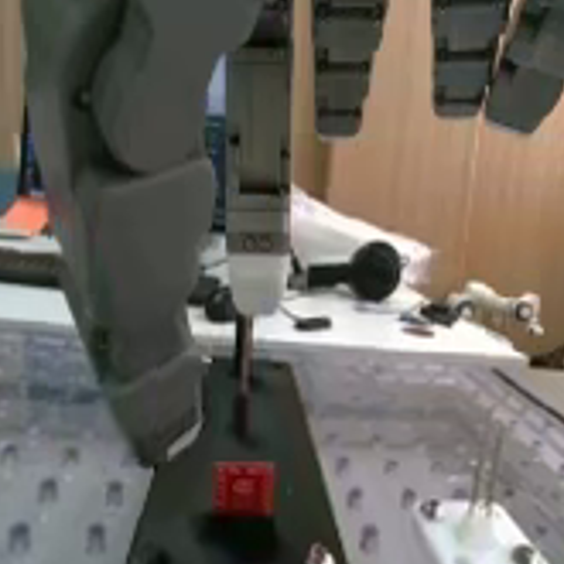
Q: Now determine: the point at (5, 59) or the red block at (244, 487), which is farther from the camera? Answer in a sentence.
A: Comparing how far the point at (5, 59) and the red block at (244, 487) are from the camera, the farther is the point at (5, 59).
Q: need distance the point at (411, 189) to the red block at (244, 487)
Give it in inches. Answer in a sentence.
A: A string stretched from the point at (411, 189) to the red block at (244, 487) would measure 102.5 in.
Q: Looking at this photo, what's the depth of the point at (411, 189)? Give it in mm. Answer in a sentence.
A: Measured from the camera, the point at (411, 189) is 2606 mm away.
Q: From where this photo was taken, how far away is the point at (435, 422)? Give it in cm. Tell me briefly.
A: The point at (435, 422) sits 27.9 cm from the camera.
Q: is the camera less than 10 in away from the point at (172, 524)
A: yes
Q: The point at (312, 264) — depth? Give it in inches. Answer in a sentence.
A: Relative to the camera, the point at (312, 264) sits at a depth of 40.7 in.
